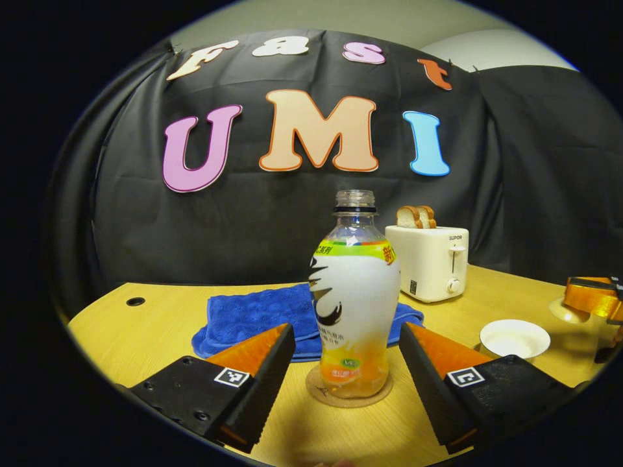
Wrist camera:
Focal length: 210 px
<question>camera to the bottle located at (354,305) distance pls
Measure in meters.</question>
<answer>0.11 meters</answer>
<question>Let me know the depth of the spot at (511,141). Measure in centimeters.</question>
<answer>65 centimeters</answer>
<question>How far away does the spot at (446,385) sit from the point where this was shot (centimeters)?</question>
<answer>5 centimeters</answer>
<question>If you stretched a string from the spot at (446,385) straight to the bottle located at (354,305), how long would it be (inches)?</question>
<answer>3 inches</answer>
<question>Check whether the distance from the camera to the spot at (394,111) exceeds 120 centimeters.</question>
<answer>no</answer>
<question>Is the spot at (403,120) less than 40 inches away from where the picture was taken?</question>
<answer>yes</answer>
